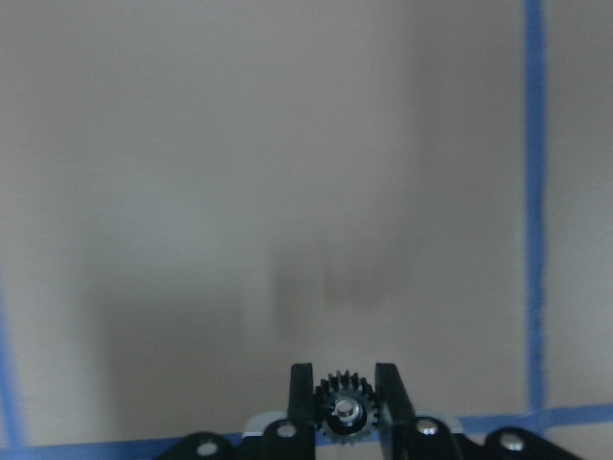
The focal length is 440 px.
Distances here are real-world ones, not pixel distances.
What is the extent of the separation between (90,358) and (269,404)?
0.263 feet

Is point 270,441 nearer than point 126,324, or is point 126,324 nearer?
point 270,441

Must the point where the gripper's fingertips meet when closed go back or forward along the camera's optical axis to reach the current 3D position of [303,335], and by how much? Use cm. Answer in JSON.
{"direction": "forward", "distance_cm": 3.6}

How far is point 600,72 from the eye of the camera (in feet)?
0.635

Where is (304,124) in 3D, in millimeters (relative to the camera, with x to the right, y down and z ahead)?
(-2, -45, 187)

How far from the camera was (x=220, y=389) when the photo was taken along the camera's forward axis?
197mm

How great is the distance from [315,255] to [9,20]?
0.155 metres

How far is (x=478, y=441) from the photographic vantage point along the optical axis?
10.3 centimetres

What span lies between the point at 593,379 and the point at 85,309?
23.3cm

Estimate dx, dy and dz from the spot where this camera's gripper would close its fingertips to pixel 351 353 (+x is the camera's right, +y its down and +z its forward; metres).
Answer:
(0.007, -0.003, 0.039)

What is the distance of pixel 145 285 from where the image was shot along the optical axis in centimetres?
19.0

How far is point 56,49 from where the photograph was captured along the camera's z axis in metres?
0.177

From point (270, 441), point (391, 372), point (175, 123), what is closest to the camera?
point (270, 441)

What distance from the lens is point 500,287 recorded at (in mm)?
200

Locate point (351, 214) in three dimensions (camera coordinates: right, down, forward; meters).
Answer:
(0.019, -0.008, 0.192)

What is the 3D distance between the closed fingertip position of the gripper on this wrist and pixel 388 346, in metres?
0.046

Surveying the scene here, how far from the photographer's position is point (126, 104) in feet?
0.595

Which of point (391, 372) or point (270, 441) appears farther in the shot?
point (391, 372)

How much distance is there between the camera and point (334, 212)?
192 mm

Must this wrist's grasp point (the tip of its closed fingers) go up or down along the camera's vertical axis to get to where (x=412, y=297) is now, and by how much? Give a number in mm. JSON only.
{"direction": "up", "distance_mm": 28}

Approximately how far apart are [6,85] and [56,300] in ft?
0.294

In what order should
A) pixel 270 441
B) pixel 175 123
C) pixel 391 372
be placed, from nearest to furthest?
pixel 270 441, pixel 391 372, pixel 175 123

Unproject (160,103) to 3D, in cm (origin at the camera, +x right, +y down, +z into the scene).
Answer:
(-6.1, -5.2, 18.2)

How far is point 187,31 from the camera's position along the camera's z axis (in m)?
0.180

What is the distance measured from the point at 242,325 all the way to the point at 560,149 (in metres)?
0.160

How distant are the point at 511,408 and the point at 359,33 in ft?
0.597

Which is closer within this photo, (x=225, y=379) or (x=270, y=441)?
(x=270, y=441)
